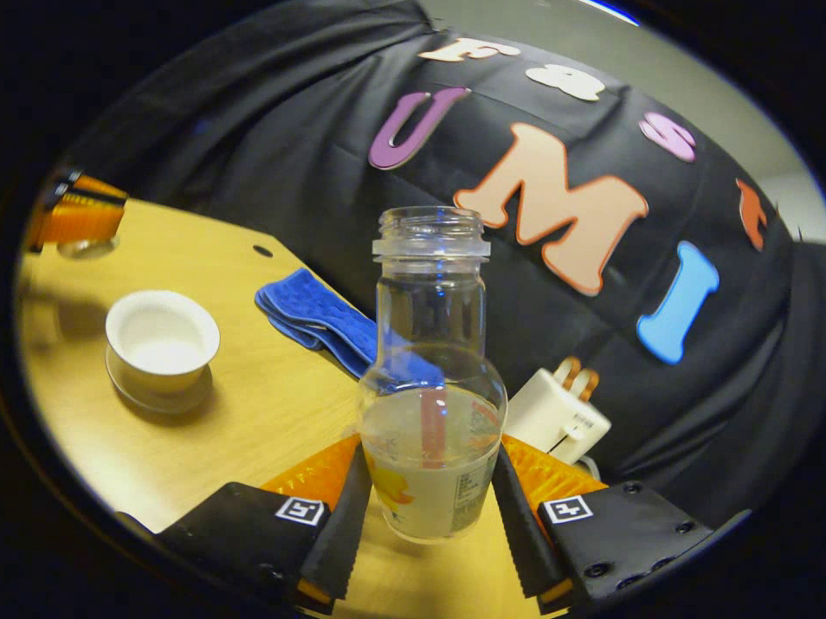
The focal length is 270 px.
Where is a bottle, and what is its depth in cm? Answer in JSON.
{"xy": [431, 395], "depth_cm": 9.0}
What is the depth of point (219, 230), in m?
0.52
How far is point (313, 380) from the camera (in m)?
0.31
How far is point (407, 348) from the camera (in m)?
0.09
